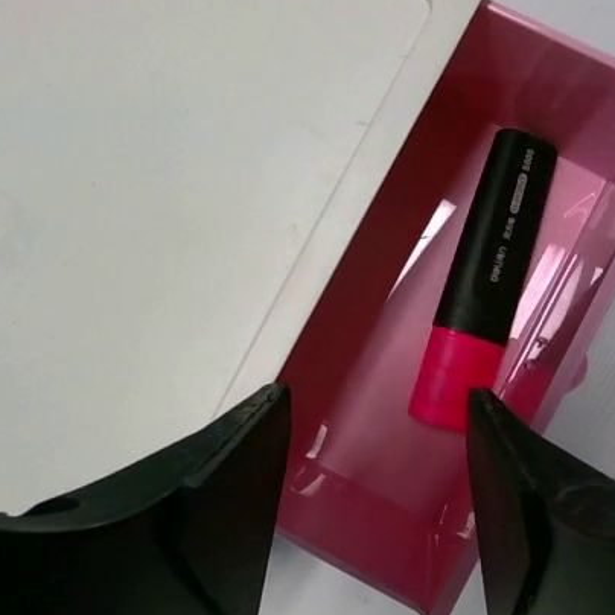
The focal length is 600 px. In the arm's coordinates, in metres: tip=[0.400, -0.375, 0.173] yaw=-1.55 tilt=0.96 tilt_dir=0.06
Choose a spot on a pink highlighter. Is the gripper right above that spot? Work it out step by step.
Pink highlighter: at (490, 262)
Going straight down, the gripper lands at: (375, 400)
Error right in the image ≈ 0.035 m
Error up in the image ≈ 0.045 m
Image right, in the arm's axes = (cos(yaw), sin(yaw)) = (cos(-1.55), sin(-1.55)) = (0.021, -1.000)
Image up, in the arm's axes = (-sin(yaw), cos(yaw)) = (1.000, 0.021)
Move = error right × image right + error up × image up = 0.035 × (0.021, -1.000) + 0.045 × (1.000, 0.021) = (0.046, -0.034) m
New position = tip + move = (0.400, -0.375) + (0.046, -0.034) = (0.446, -0.409) m
Length of the move = √(0.046² + (-0.034)²) = 0.057 m
Lined up (within 0.02 m)? 0.057 ≥ 0.02, so no
